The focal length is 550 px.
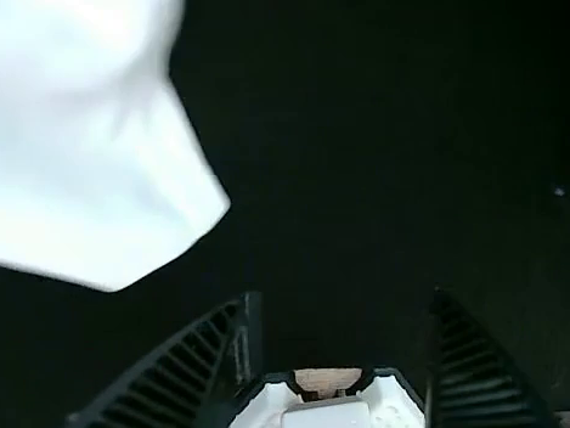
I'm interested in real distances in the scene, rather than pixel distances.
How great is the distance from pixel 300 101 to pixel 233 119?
24 millimetres

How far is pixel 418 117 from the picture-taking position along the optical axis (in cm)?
19.9

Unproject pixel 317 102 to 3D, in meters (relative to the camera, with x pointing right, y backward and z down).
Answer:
(0.011, -0.194, -0.039)

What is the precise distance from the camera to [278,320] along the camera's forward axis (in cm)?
25.3

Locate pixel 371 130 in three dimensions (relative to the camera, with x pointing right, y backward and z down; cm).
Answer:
(3.1, -20.1, -3.0)

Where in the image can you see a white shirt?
(37,110)

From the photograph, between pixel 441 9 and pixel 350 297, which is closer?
pixel 441 9

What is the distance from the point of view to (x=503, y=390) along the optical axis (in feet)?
0.299

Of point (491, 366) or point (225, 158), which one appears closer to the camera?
point (491, 366)

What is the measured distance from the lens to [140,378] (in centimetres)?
9.9

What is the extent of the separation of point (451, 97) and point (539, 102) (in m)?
0.031

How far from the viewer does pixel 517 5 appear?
17.5 cm

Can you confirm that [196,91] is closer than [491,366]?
No

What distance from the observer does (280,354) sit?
26.5 centimetres

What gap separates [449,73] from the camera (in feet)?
0.621

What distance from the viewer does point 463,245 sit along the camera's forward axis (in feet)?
0.758

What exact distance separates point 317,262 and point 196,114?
0.265 ft

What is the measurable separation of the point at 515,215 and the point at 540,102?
0.049 meters
